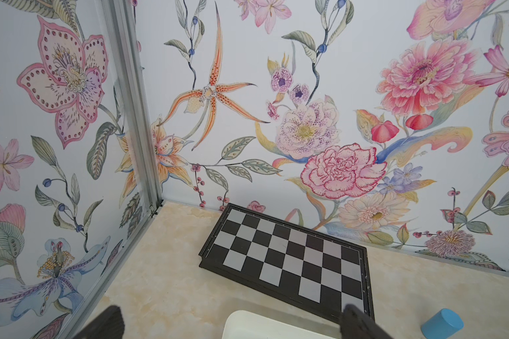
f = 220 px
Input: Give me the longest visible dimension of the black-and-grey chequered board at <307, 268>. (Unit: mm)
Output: 312 millimeters.
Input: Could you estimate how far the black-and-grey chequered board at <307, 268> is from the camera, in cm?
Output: 42.3 centimeters.
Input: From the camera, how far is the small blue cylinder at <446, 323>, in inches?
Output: 13.7 inches.
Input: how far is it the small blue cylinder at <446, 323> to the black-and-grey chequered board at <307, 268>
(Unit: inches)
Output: 8.4 inches.
